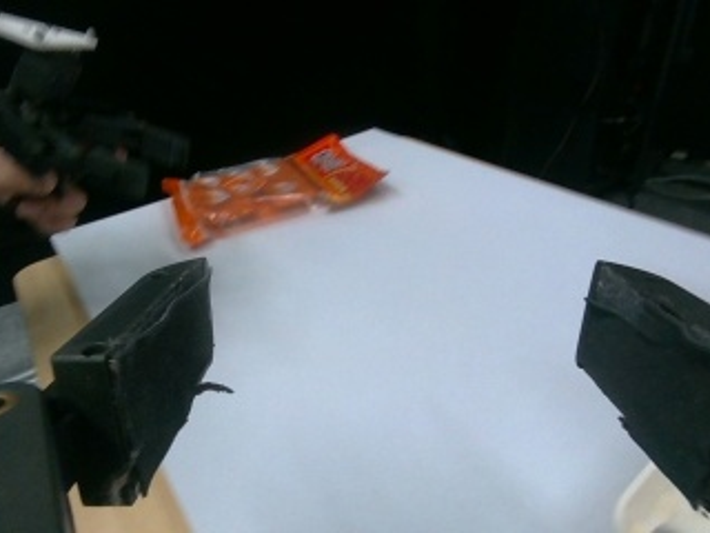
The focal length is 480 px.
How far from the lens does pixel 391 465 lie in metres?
0.289

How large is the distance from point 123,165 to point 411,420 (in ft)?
0.860

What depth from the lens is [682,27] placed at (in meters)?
1.316

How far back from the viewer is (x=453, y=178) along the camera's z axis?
2.018 ft

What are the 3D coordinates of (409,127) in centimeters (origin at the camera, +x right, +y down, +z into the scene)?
(19.6, -50.0, 174.2)

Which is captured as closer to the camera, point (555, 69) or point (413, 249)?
point (413, 249)

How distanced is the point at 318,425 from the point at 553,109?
151.6cm

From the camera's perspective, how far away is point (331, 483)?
28.2 centimetres

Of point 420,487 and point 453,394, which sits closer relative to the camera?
point 420,487

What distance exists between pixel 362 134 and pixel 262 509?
619mm

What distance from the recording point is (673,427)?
0.243 ft

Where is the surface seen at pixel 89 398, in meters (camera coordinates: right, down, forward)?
(-0.035, 0.017, 0.063)

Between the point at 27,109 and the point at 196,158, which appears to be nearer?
the point at 27,109

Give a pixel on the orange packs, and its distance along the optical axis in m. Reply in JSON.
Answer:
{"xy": [267, 189], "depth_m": 0.585}

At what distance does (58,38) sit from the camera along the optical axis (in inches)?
13.35

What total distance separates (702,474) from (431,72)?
66.16 inches

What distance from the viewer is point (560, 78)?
1.482 m

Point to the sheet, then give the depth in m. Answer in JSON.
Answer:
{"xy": [400, 367], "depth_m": 0.354}

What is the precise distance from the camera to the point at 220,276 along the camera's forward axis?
0.472m
